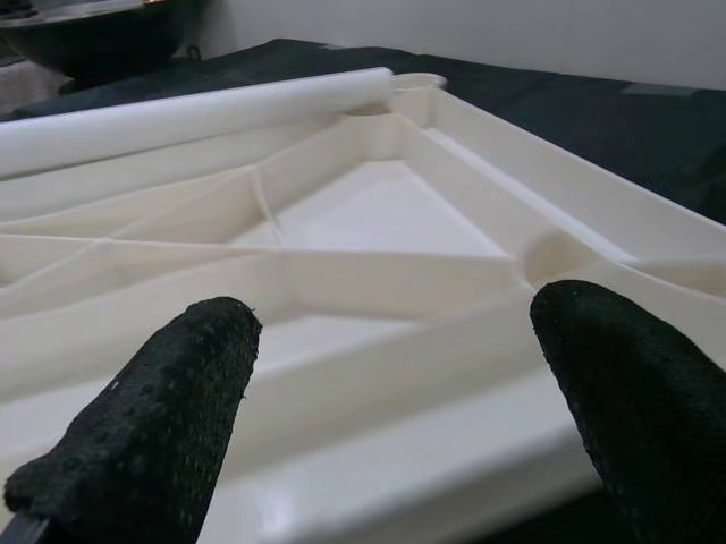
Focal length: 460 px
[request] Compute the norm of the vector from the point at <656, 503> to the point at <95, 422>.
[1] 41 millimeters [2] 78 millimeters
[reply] 2
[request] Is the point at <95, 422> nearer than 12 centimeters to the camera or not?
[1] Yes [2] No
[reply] 1
